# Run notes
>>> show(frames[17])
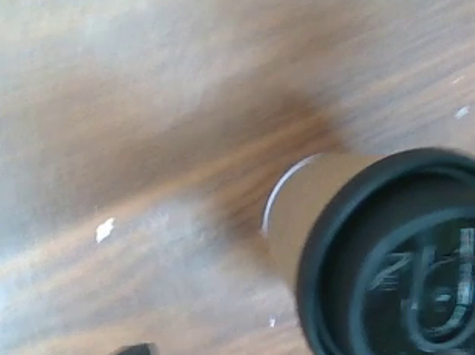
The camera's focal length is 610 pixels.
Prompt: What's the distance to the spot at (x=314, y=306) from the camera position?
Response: About 18.3 centimetres

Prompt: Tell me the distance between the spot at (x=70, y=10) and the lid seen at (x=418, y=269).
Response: About 15.8 centimetres

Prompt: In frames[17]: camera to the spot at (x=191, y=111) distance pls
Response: About 25.8 centimetres

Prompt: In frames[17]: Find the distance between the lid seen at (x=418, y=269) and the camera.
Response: About 17.5 centimetres

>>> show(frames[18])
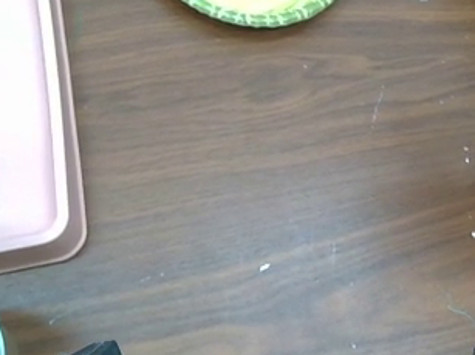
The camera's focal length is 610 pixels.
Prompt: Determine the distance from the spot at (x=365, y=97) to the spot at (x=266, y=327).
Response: About 20.4 centimetres

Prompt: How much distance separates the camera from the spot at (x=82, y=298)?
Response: About 42.6 centimetres

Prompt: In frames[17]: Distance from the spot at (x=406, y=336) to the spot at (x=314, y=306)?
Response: About 3.1 centimetres

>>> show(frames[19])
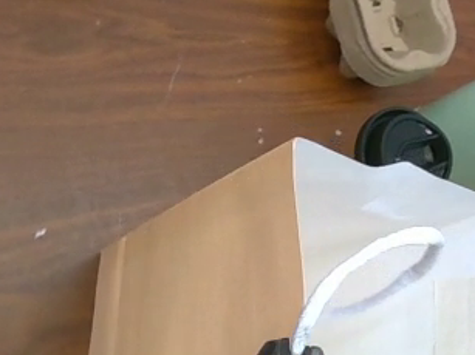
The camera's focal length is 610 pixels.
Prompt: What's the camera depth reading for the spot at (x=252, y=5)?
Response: About 56.1 centimetres

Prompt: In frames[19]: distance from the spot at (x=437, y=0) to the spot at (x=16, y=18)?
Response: About 35.2 centimetres

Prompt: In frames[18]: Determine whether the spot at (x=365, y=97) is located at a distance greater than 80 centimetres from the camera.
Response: No

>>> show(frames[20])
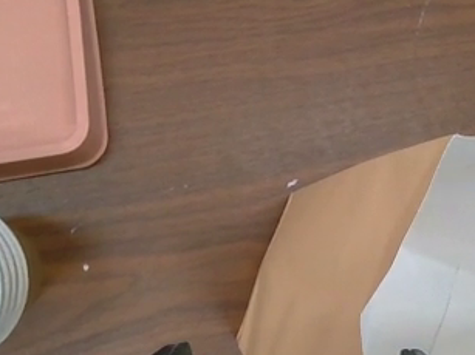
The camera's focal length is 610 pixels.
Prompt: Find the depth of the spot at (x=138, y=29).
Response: About 43.4 centimetres

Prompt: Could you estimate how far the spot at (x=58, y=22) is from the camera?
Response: About 41.2 centimetres

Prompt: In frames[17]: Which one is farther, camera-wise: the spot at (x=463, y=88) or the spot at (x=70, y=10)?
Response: The spot at (x=463, y=88)

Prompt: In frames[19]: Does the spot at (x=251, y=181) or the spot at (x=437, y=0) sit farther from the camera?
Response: The spot at (x=437, y=0)

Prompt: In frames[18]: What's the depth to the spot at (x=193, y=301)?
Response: About 43.2 centimetres

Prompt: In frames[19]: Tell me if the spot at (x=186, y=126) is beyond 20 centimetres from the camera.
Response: Yes

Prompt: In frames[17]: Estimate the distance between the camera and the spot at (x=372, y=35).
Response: About 26.9 centimetres

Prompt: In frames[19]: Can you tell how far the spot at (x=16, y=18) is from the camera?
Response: About 46.6 centimetres

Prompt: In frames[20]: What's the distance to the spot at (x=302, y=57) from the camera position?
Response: About 44.0 centimetres

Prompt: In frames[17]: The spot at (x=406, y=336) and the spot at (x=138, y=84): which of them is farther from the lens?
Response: The spot at (x=138, y=84)

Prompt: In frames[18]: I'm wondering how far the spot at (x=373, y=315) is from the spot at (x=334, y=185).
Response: About 10.5 centimetres

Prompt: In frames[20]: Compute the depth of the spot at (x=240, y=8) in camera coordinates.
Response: About 44.0 centimetres

